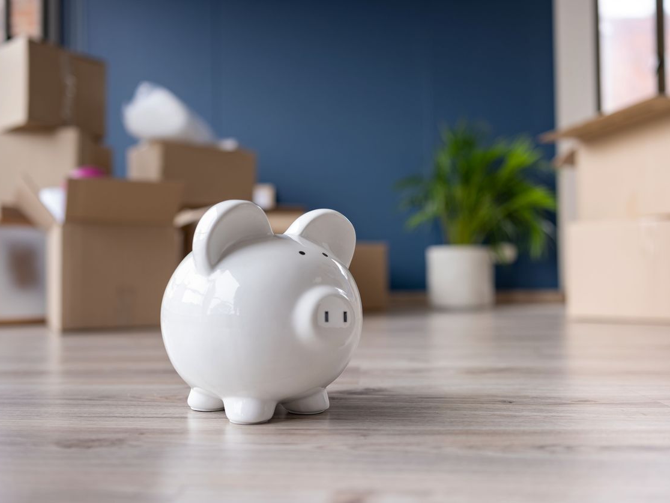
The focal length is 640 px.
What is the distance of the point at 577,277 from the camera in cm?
221

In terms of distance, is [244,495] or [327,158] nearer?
[244,495]

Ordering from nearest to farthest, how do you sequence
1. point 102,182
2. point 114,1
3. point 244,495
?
point 244,495 → point 102,182 → point 114,1

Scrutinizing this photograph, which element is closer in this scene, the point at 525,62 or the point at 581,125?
the point at 581,125

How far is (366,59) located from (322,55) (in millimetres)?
240

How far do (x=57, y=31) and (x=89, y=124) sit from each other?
115cm

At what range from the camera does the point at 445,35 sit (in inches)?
136

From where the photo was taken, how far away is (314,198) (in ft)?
11.3

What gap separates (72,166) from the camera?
2266mm

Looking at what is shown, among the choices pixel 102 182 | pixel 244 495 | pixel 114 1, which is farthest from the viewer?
pixel 114 1

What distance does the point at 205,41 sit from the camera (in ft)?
11.3

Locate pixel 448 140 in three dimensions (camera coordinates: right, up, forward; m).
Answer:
(0.58, 0.56, 3.27)

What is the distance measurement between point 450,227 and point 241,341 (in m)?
2.67

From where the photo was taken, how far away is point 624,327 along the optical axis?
1.87 m

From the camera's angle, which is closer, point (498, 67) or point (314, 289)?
point (314, 289)

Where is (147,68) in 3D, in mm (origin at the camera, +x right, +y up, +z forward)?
(-996, 972, 3407)

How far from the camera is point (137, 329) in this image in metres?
1.95

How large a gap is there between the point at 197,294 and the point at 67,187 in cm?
130

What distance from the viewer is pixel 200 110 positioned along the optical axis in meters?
3.44

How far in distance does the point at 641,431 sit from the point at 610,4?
341cm

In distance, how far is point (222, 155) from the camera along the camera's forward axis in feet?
7.61

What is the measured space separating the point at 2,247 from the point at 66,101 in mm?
559

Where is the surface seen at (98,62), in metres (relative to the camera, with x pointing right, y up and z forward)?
(-0.88, 0.71, 2.40)
